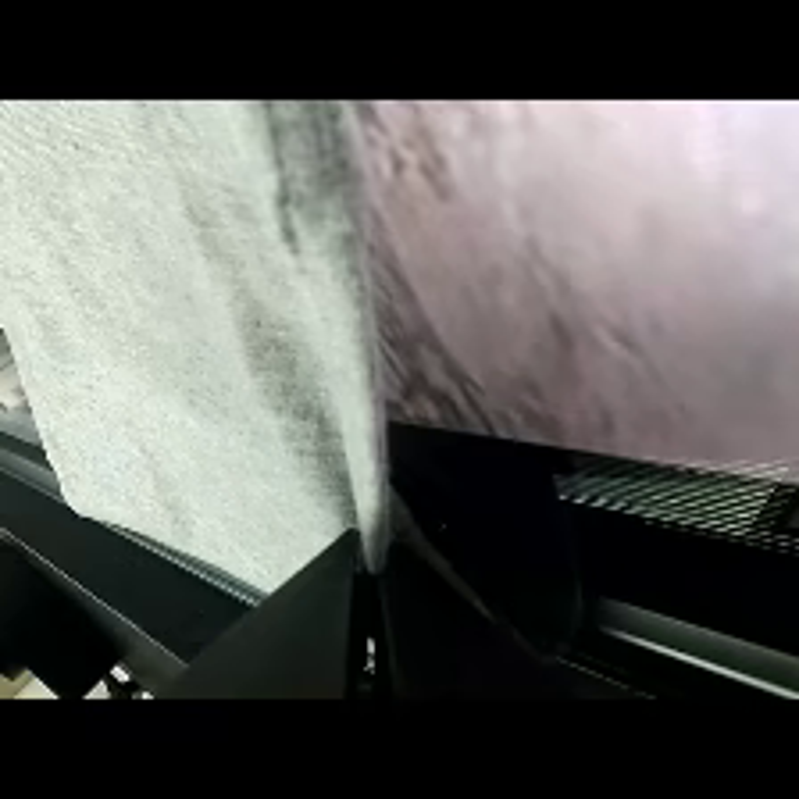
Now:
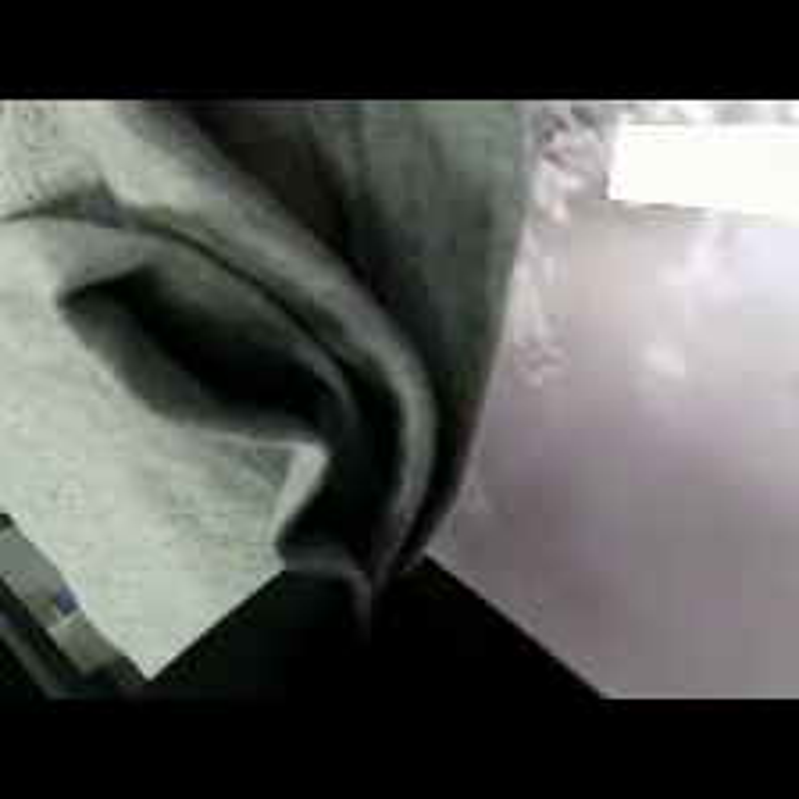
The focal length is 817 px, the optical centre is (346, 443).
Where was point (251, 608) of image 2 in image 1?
on the gripper
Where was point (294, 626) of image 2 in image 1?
on the gripper
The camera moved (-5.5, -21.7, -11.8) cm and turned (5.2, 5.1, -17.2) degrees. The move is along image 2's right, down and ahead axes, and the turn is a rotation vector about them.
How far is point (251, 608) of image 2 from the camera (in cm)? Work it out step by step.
Match in image 1: it moves with the camera, so can't triangulate
Estimated depth ≈ 12.6 cm
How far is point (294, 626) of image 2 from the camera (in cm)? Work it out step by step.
Match in image 1: it moves with the camera, so can't triangulate
Estimated depth ≈ 11.9 cm
